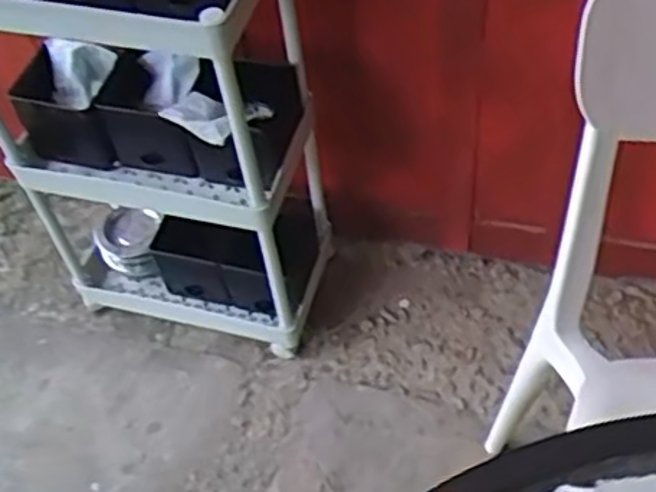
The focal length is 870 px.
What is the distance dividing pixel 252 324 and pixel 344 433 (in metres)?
0.22

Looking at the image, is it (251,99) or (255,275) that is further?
(255,275)

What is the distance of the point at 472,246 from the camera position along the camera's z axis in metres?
1.33

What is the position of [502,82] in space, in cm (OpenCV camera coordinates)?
(21.2, -19.8, 104.1)

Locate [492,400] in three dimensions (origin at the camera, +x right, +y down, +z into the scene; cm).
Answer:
(22.8, 21.3, 120.7)

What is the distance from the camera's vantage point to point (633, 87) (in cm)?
60.0

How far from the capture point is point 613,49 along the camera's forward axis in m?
0.58

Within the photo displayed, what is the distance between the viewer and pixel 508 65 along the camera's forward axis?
1.01 metres

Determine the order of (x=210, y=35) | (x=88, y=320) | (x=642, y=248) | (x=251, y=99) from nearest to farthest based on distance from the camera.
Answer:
1. (x=210, y=35)
2. (x=251, y=99)
3. (x=642, y=248)
4. (x=88, y=320)

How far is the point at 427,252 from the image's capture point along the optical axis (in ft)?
4.42

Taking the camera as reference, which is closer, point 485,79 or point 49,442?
point 485,79

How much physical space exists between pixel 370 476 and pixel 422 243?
0.37 m

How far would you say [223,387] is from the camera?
1.26 m

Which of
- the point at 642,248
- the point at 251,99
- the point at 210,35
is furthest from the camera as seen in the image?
the point at 642,248

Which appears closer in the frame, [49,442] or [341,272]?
[49,442]

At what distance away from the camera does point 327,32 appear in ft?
3.65

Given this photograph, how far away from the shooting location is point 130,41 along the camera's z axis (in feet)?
2.79

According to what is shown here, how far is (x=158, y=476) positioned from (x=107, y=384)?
0.17 metres

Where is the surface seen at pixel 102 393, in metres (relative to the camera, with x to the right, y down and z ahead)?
(-0.325, 0.213, 1.260)

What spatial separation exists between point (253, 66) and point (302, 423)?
501mm

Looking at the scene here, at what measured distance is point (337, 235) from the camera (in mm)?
1361

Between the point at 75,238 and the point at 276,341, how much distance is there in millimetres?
478

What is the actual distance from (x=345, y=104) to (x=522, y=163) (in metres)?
0.27
